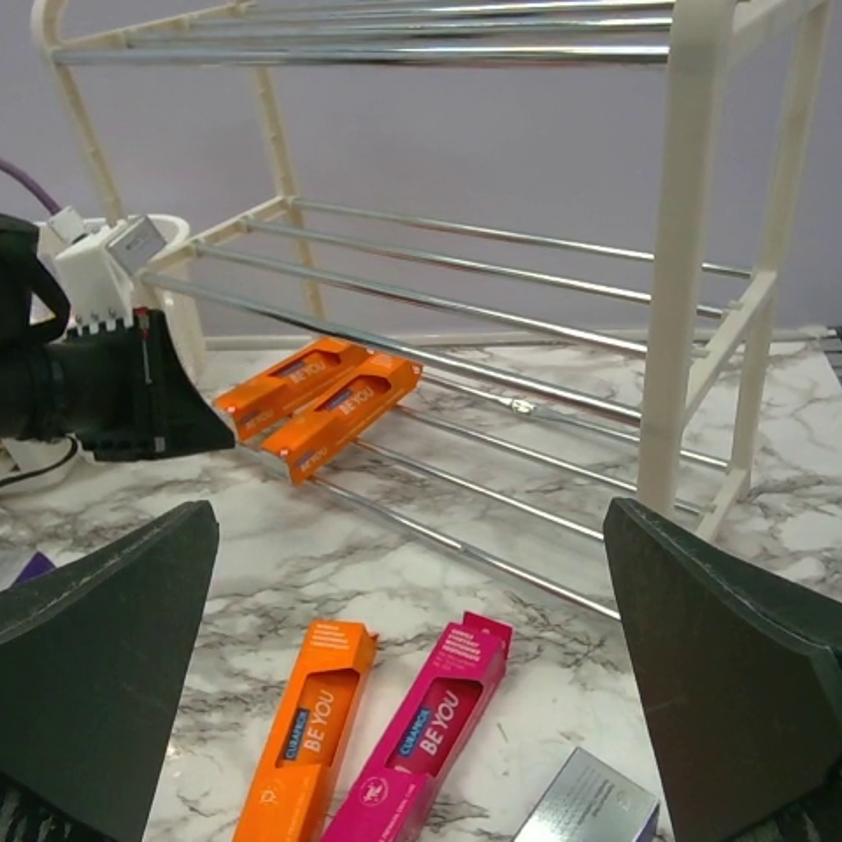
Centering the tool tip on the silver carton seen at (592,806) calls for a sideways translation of 3 in right.
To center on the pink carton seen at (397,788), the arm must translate left.
